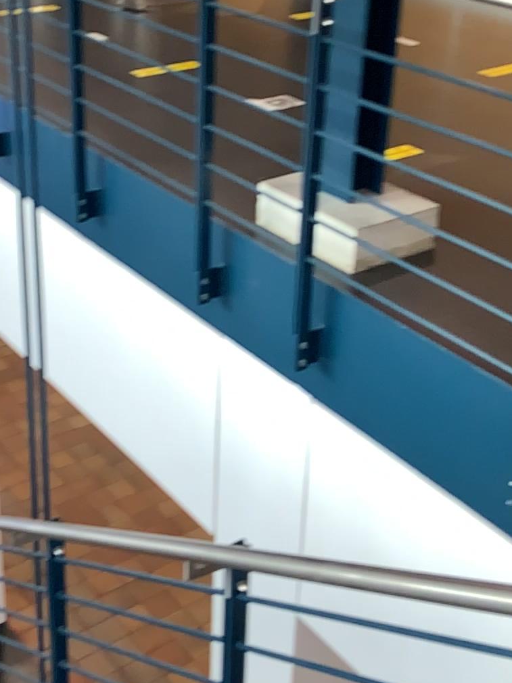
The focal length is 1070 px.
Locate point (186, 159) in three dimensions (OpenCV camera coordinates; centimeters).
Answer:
(-24, -61, 359)

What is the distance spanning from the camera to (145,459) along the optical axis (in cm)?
463

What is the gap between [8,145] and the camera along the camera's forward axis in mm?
2797

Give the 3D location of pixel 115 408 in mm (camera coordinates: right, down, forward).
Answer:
(-614, 291, 4698)

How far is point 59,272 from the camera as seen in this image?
4.62 meters

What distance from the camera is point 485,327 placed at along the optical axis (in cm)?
312

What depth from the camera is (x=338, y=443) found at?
349 cm

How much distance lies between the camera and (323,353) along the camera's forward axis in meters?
3.38

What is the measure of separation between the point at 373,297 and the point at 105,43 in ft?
4.67

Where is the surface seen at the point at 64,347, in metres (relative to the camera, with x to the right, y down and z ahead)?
(-0.84, 0.03, 4.70)

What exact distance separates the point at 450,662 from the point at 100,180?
223cm

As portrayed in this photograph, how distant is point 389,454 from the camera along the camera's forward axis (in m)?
3.29

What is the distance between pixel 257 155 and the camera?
325cm

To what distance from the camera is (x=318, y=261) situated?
3307 millimetres
